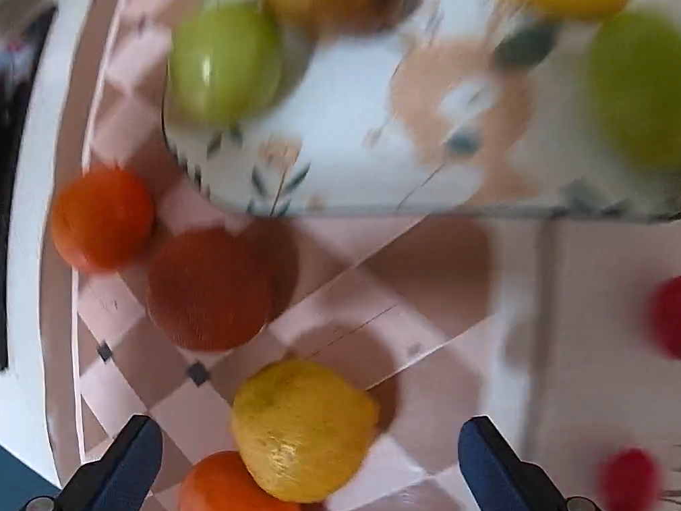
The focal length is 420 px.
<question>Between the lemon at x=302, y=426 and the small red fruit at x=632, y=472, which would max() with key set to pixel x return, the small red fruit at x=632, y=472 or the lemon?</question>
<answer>the small red fruit</answer>
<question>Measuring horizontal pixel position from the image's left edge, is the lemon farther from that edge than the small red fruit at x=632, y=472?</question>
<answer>no</answer>
